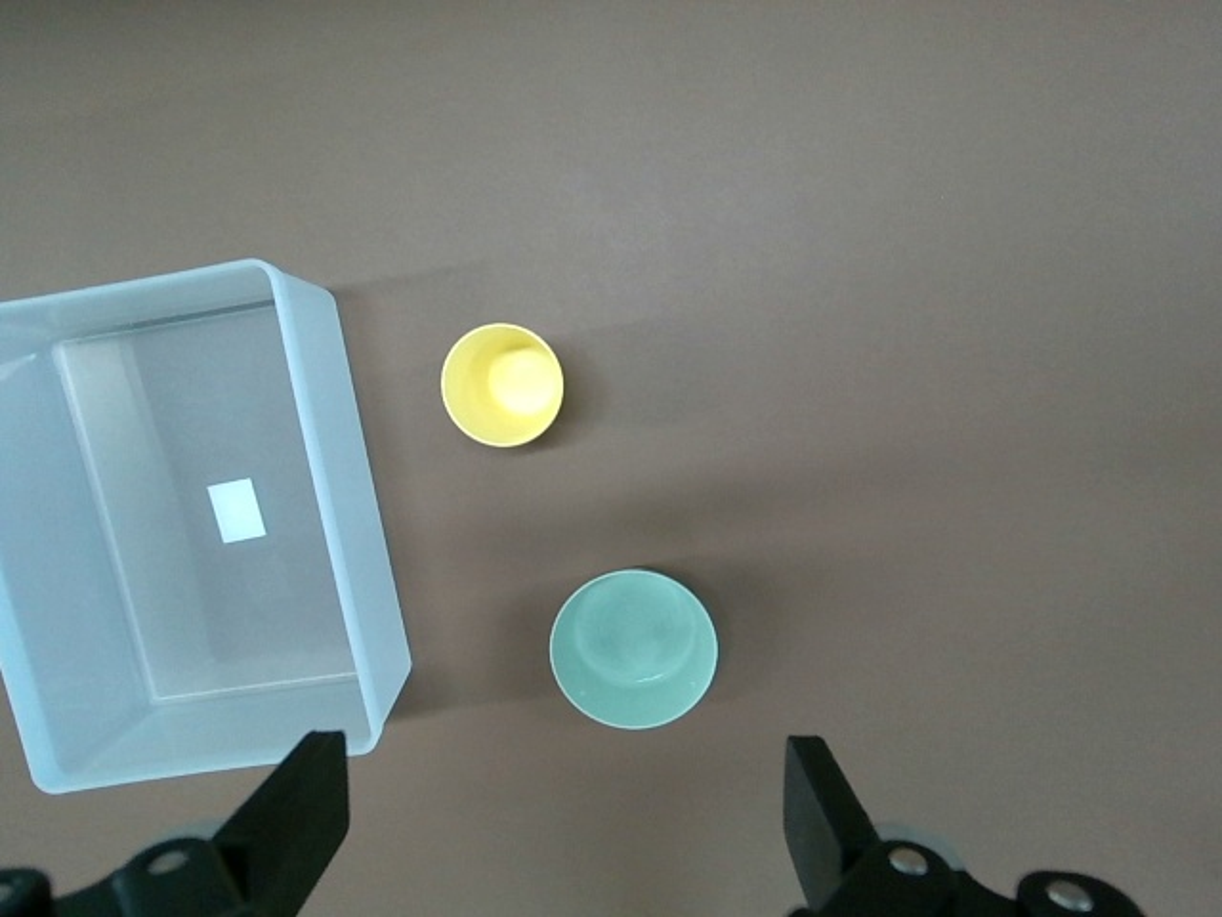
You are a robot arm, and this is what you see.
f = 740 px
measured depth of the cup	0.52 m
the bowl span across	0.12 m
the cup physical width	0.08 m
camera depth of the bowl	0.55 m
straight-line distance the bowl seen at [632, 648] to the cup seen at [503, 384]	0.22 m
